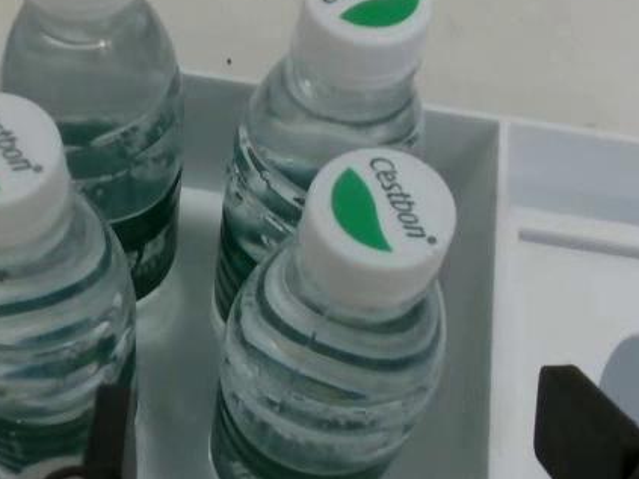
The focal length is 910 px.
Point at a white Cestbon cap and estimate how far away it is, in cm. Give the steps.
Pixel: (376, 227)
Opposite edges: (349, 307), (401, 153)
Apparent span = √((401 - 349)² + (307 - 153)²) = 163 px
Actual span ≈ 3.5 cm
Depth = focal length × actual span / apparent span = 910 × 3.5 / 163 = 19.5 cm
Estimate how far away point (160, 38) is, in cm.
26.0
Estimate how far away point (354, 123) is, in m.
0.240
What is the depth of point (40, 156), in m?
0.192
